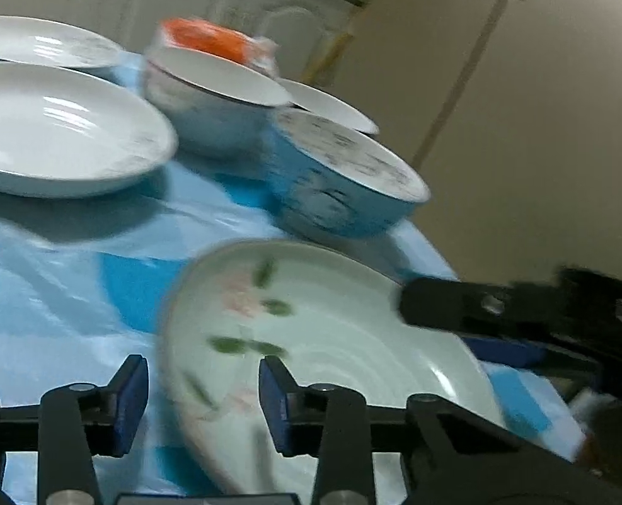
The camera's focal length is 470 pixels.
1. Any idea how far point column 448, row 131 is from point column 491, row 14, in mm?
Just about 214 mm.
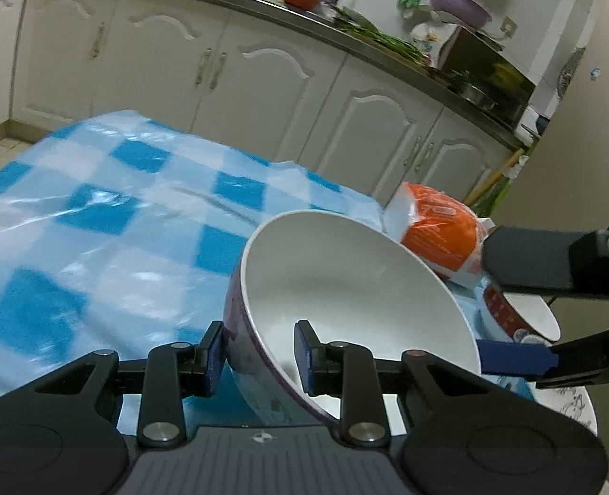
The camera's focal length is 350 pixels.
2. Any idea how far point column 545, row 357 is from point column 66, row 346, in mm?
Just about 235 mm.
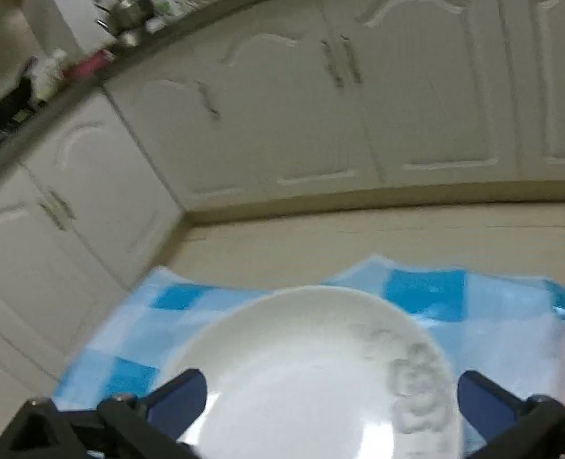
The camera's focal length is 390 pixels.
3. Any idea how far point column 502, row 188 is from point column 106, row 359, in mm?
Just about 968 mm.
